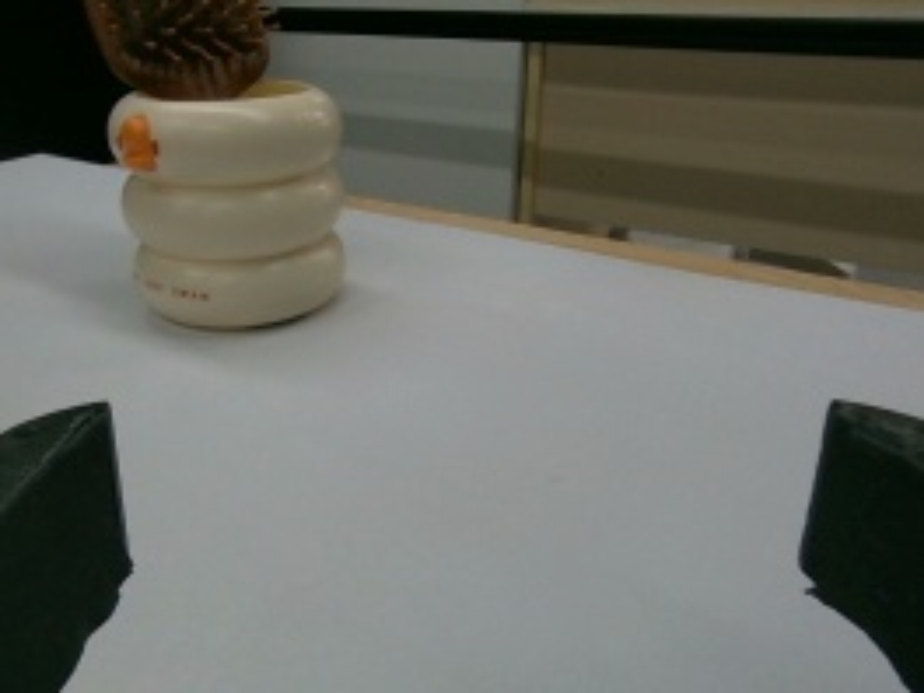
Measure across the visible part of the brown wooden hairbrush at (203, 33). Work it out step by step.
Physical size ≈ 7.3 cm
Endpoints: (96, 33), (264, 33)
Size in pixels = 264 - 96 = 168 px
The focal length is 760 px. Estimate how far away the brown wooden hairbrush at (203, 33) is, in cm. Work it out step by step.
Distance = focal length × physical size / size in pixels = 760 × 7.3 / 168 = 33.0 cm
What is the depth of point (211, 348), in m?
0.335
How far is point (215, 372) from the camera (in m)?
0.315
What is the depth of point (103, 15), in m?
0.325
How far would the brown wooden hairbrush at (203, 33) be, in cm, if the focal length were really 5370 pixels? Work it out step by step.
Distance = focal length × physical size / size in pixels = 5370 × 7.3 / 168 = 233.3 cm
